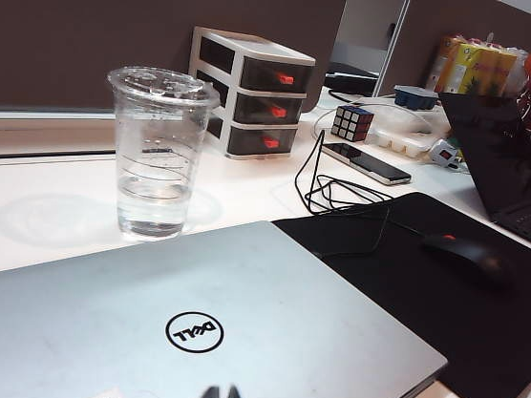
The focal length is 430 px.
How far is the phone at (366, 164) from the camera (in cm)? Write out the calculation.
Actual size ≈ 16.8 cm
Edge pixels: (324, 143), (404, 183)
Size in pixels = sqrt((404 - 324)^2 + (183 - 143)^2) = 89 px
Depth = focal length * actual size / size in pixels = 430 * 16.8 / 89 = 81.2 cm
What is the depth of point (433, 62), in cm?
108.8
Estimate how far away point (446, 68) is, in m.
1.039
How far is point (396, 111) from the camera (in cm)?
90.0
